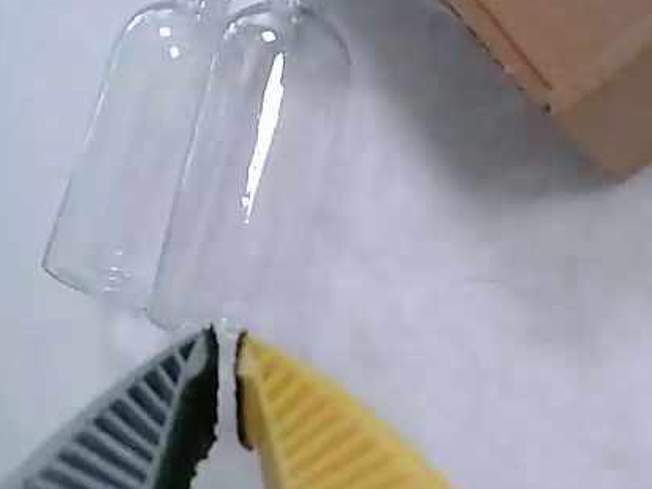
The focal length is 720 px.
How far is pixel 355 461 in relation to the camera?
0.100m

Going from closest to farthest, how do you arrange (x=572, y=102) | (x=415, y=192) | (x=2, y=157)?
(x=572, y=102) < (x=415, y=192) < (x=2, y=157)

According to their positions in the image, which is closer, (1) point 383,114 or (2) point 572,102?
(2) point 572,102

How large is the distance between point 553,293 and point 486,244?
1.9cm

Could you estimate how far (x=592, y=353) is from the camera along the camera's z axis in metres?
0.163

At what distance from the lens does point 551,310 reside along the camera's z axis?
0.168m

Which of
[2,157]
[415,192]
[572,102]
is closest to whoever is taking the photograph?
[572,102]

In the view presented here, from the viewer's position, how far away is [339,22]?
207 mm

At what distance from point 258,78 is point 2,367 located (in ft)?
0.488

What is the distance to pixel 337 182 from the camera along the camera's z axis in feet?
0.657

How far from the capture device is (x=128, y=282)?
0.778ft

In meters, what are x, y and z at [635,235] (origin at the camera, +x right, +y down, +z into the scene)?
(0.066, -0.002, 0.163)

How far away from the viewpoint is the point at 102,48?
259 millimetres

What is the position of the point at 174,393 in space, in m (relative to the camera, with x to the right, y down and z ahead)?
(-0.023, 0.023, 0.109)

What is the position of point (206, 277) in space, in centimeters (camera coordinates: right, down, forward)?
(-3.6, 1.0, 21.4)

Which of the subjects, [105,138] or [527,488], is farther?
[105,138]

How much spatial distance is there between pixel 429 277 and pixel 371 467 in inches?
3.49

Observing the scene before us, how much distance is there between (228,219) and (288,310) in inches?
1.39

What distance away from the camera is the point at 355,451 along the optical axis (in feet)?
0.334

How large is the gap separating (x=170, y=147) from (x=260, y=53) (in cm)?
4.4

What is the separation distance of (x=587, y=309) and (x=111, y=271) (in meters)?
0.152

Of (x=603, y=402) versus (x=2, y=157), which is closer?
(x=603, y=402)

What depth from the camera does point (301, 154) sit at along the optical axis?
20.7 cm
